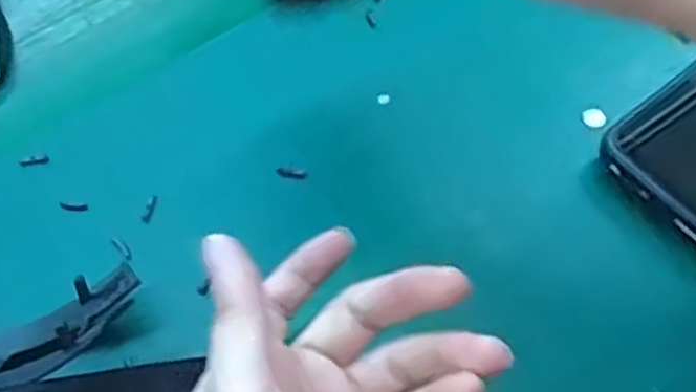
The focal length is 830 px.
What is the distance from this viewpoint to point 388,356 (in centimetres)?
28.6

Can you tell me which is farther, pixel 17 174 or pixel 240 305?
pixel 17 174

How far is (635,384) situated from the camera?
0.38 metres

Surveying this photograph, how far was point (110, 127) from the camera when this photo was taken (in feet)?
1.30

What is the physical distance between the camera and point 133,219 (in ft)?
1.23

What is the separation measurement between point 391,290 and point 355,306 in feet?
0.07

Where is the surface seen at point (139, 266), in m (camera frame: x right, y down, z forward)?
(-0.093, 0.032, 0.364)

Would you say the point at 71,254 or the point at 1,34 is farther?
the point at 1,34

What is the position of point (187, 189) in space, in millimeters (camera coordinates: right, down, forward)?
(-77, -3, 390)

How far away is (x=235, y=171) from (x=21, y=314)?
12.1cm

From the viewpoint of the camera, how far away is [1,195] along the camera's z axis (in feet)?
1.23

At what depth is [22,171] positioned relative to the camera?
1.253 feet

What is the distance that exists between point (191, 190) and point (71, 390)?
116mm

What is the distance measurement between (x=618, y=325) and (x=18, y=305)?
26.5 centimetres

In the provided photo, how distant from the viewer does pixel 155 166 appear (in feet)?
1.28

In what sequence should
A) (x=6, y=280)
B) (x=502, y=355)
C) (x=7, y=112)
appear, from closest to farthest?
(x=502, y=355) → (x=6, y=280) → (x=7, y=112)

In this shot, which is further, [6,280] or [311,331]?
[6,280]

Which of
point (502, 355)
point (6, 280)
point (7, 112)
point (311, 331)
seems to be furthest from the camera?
point (7, 112)

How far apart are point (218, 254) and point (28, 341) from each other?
0.12 metres

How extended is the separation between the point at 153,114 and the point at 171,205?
5.1 cm

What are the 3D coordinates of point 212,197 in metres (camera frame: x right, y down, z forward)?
(-0.065, 0.001, 0.394)

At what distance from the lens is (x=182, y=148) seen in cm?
39.8

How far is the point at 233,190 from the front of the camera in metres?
0.40
